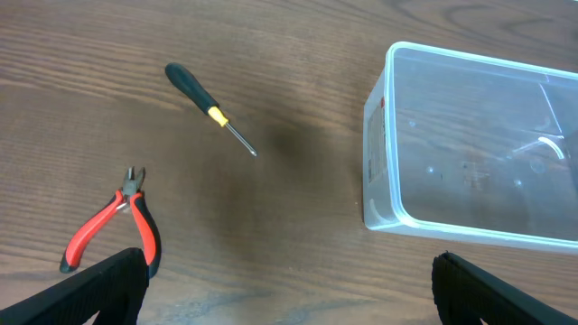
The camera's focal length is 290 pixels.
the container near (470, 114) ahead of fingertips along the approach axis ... 31 cm
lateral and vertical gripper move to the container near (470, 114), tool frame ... 24 cm right; 4 cm down
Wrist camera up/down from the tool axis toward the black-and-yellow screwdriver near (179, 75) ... up
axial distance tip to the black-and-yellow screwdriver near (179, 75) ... 28 cm
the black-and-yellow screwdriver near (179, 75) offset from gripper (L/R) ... 13 cm left
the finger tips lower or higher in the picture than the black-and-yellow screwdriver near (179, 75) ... lower
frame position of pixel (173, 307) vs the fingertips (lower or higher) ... lower
